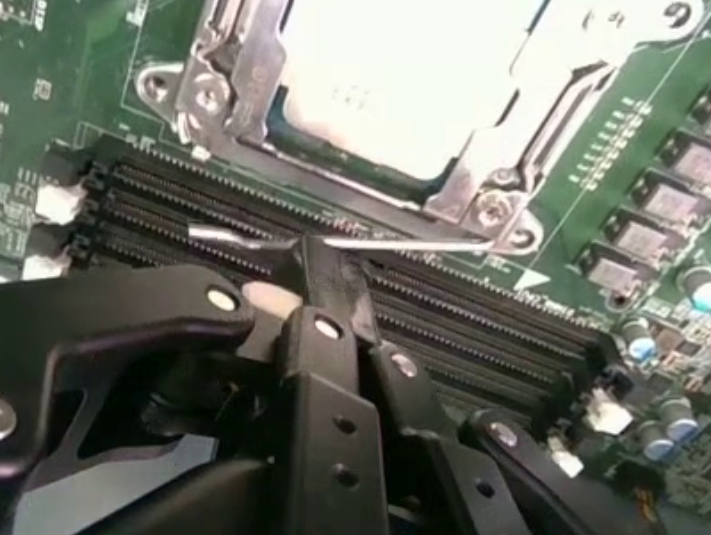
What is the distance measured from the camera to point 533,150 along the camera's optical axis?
0.164m

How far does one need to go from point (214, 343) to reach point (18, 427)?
3.9cm

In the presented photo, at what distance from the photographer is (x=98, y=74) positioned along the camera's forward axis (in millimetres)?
161

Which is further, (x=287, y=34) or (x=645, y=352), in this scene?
(x=645, y=352)

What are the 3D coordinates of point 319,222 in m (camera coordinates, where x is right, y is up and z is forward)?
(-0.009, 0.011, 0.180)

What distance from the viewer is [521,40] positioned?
150 mm

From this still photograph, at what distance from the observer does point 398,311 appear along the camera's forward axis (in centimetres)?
19.2

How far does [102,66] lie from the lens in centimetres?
16.0

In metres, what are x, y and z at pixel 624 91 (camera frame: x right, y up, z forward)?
(0.058, 0.038, 0.162)

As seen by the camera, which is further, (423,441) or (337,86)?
(337,86)

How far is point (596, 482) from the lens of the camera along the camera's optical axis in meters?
0.226

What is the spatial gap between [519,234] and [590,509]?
8.5 cm

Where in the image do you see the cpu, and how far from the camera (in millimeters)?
(417, 43), 149 millimeters

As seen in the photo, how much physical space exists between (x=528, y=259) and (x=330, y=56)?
73 mm

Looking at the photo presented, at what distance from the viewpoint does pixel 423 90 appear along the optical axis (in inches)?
6.07

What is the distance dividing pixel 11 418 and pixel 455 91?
0.116m

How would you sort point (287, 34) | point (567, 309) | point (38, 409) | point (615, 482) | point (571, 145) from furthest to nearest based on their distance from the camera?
point (615, 482) → point (567, 309) → point (571, 145) → point (287, 34) → point (38, 409)

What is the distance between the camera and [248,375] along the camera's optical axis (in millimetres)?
109
